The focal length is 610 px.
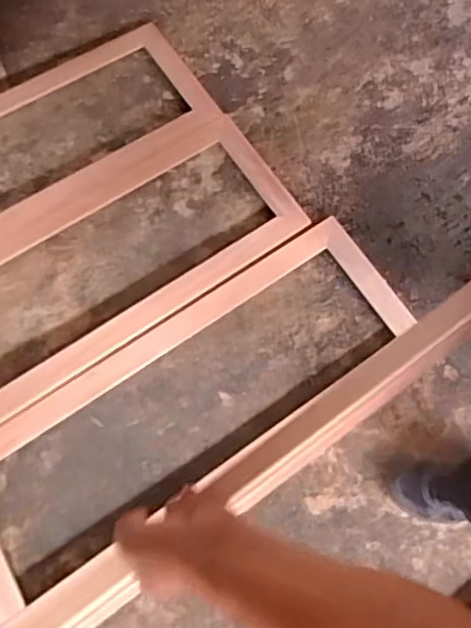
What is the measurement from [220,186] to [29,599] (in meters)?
0.93

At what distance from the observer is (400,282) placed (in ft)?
4.60

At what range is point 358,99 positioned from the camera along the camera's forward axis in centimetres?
156.5

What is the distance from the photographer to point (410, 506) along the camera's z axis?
50.38 inches

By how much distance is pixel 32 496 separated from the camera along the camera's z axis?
137.9 centimetres

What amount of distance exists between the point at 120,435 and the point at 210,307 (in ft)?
1.07

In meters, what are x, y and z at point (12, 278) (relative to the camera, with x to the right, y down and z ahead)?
(-0.513, -0.095, 1.516)

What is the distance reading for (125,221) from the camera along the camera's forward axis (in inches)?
60.38

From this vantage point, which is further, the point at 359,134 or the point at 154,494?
the point at 359,134

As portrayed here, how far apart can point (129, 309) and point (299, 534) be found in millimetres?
593

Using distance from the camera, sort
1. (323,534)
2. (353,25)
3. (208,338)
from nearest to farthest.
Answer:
(323,534)
(208,338)
(353,25)

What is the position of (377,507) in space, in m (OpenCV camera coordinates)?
(0.294, 0.383, 1.291)

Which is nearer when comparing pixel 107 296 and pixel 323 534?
pixel 323 534

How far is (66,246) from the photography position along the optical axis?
1532 millimetres

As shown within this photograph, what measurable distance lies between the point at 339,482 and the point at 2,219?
974mm

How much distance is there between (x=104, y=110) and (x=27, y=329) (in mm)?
601

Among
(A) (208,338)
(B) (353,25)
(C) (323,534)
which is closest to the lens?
(C) (323,534)

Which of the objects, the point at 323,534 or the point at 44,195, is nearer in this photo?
the point at 323,534

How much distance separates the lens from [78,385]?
1.39 m

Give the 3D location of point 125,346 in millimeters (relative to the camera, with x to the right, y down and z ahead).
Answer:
(-233, 62, 1410)

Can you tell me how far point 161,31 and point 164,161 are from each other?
44.7 cm

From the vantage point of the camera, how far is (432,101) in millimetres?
1530

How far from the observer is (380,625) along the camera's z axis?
0.40 metres
